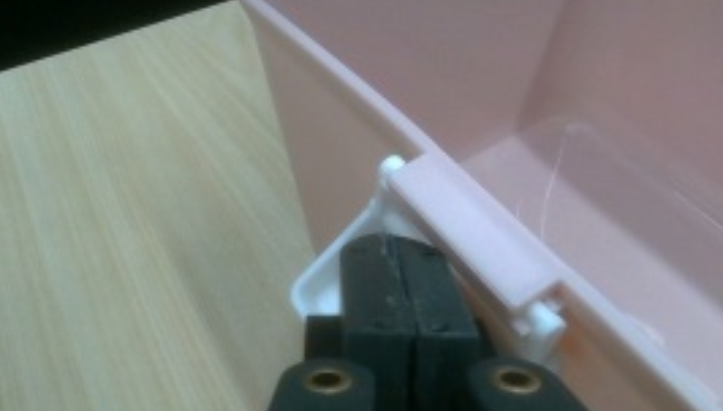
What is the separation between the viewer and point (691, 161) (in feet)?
0.824

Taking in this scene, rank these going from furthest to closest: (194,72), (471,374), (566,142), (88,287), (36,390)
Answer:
1. (194,72)
2. (566,142)
3. (88,287)
4. (36,390)
5. (471,374)

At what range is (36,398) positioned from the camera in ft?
0.661

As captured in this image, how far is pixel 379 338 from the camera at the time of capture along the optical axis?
7.3cm

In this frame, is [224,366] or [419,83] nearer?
[224,366]

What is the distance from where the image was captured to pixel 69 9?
38.4cm

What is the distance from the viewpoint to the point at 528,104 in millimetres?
280

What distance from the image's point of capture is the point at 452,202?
8.9cm

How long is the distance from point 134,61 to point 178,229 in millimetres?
135

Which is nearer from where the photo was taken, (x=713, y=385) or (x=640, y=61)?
(x=713, y=385)

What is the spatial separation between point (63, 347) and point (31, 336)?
1.5 centimetres

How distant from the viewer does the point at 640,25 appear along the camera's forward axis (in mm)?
248

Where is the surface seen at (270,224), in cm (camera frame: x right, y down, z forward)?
(-4.0, 0.9, 25.6)

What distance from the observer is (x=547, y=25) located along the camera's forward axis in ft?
0.832

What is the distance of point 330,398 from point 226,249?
0.191m

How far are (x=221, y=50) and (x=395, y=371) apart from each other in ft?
1.003

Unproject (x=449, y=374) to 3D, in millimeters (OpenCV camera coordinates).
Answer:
(11, 21, 73)
